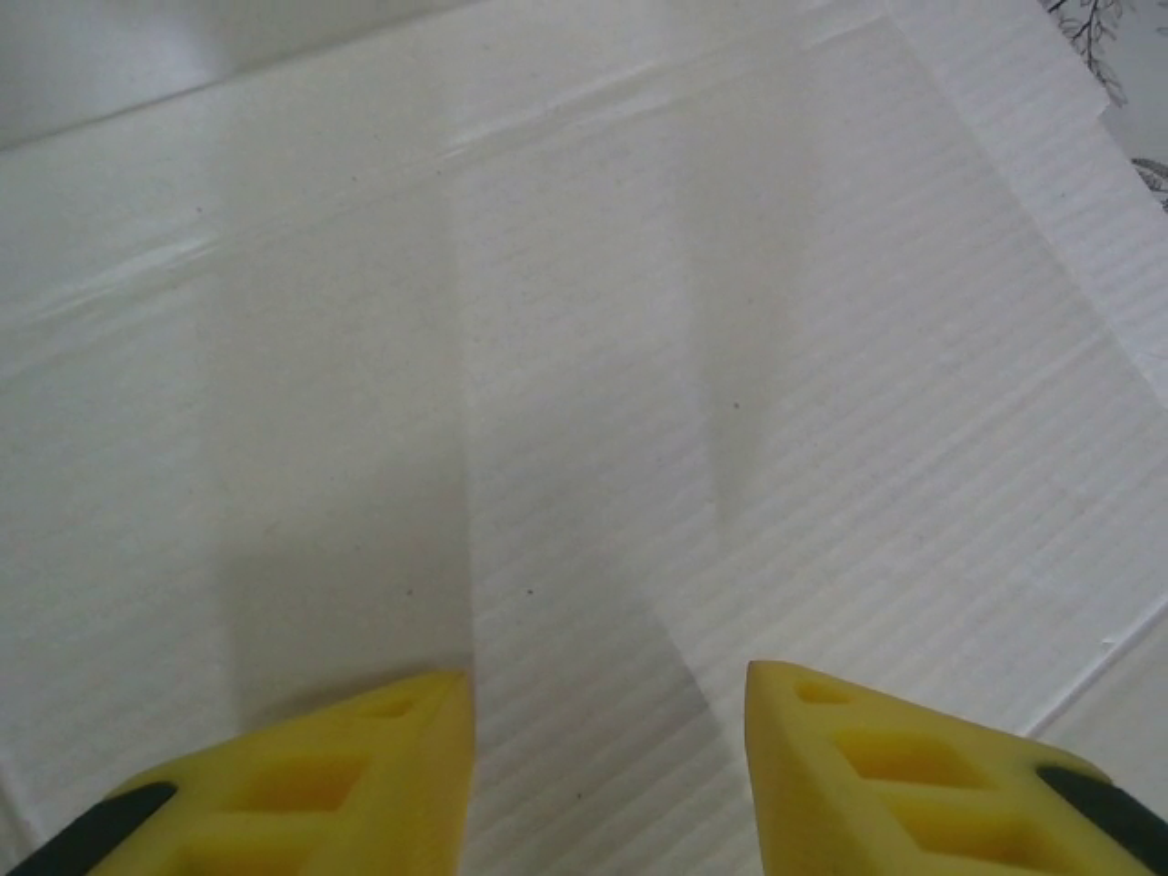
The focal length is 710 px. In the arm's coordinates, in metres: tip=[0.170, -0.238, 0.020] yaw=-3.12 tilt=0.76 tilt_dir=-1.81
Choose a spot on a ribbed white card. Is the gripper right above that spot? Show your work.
Ribbed white card: pixel (637, 365)
Where the gripper would land: (590, 695)
Gap right in the image ≈ 0.008 m
Gap up in the image ≈ 0.051 m
Image right, in the arm's axes = (cos(yaw), sin(yaw)) = (cos(-3.12), sin(-3.12)) = (-1.000, -0.022)
Image up, in the arm's axes = (-sin(yaw), cos(yaw)) = (0.022, -1.000)
Move = gap right × image right + gap up × image up = 0.008 × (-1.000, -0.022) + 0.051 × (0.022, -1.000) = (-0.007, -0.051) m
Goal = tip + move = (0.170, -0.238) + (-0.007, -0.051) = (0.163, -0.289) m
Distance to move = √((-0.007)² + (-0.051)²) = 0.051 m
Lined up (within 0.02 m)? 0.051 ≥ 0.02, so no
